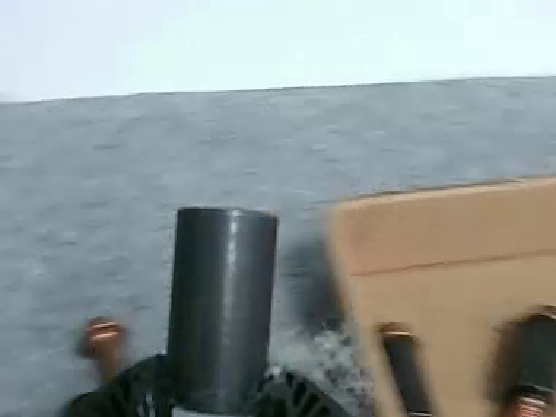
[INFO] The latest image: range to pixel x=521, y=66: 44.8 cm.
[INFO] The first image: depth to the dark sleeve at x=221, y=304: 11.9 cm.
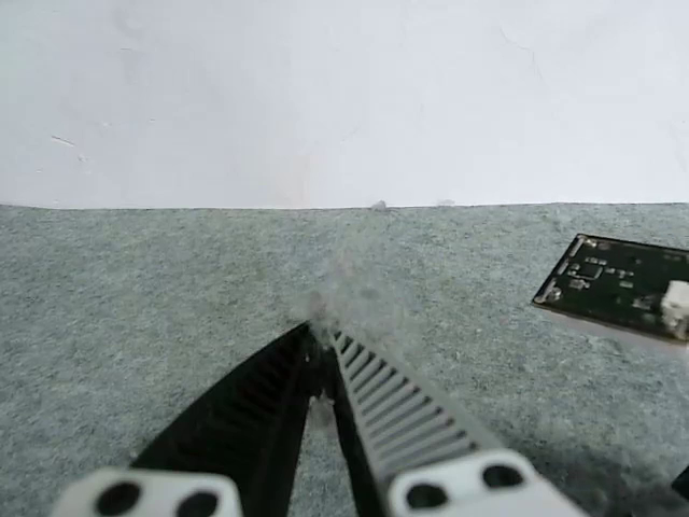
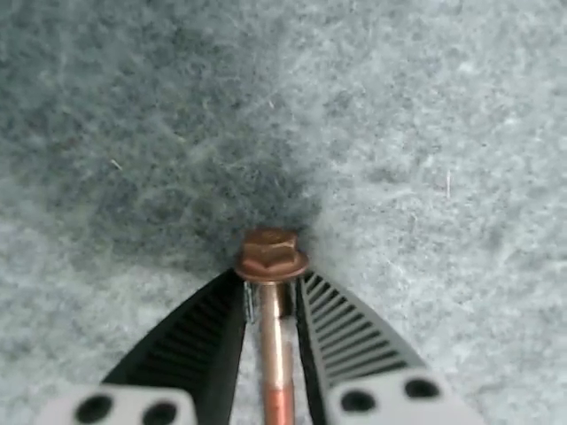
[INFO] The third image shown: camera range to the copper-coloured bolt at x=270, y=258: 10.8 cm.
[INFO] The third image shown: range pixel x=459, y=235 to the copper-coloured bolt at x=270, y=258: 6.2 cm.
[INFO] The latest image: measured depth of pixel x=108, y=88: 10.6 cm.
